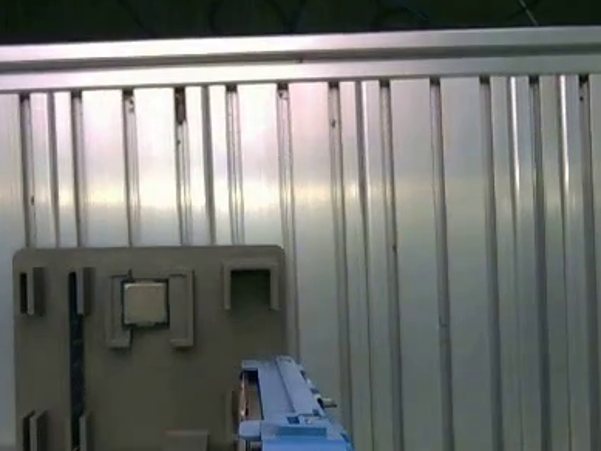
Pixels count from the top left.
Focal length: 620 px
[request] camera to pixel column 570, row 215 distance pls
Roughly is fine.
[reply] About 51 centimeters.
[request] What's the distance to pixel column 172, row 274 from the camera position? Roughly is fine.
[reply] About 45 centimeters.
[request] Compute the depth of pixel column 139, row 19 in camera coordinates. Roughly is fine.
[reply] About 132 centimeters.
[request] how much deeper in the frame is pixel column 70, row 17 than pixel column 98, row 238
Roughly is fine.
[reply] About 84 centimeters.
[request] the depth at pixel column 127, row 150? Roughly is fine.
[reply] About 48 centimeters.
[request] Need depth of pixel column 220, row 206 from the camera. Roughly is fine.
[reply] About 48 centimeters.
